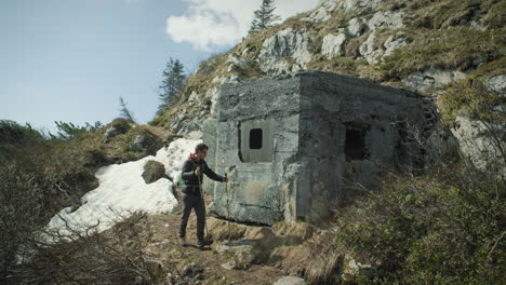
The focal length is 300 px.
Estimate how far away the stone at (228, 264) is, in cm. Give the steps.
Edge pixels: (222, 267), (236, 263)
Physical span: about 21.9 cm
Span in pixels = sqrt((236 - 222)^2 + (267 - 263)^2) = 15 px
Depth = focal length * physical span / span in pixels = 300 * 21.9 / 15 = 438.0 cm
